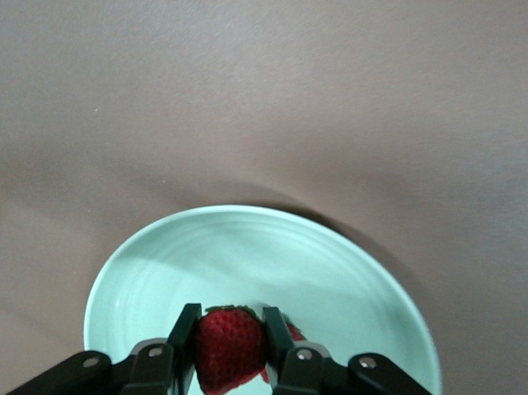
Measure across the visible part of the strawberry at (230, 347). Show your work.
Physical size ≈ 3.1 cm
Edge pixels: (230, 306), (230, 389)
Apparent size = 389 - 306 = 83 px
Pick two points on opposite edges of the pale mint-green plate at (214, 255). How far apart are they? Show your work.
Physical size ≈ 16.7 cm
Edge pixels: (98, 275), (416, 309)
Apparent size = sqrt((416 - 98)^2 + (309 - 275)^2) = 320 px
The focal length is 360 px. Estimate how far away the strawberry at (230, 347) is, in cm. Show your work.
Depth = focal length * physical size / apparent size = 360 * 3.1 / 83 = 13.4 cm
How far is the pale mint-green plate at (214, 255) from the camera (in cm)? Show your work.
Depth = focal length * physical size / apparent size = 360 * 16.7 / 320 = 18.8 cm
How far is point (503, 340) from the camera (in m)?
0.19
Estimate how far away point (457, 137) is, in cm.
16.8
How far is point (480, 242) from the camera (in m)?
0.18
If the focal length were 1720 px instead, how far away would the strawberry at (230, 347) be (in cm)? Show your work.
Depth = focal length * physical size / apparent size = 1720 * 3.1 / 83 = 64.2 cm
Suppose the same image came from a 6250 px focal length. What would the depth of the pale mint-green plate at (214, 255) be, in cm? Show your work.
Depth = focal length * physical size / apparent size = 6250 * 16.7 / 320 = 326.2 cm
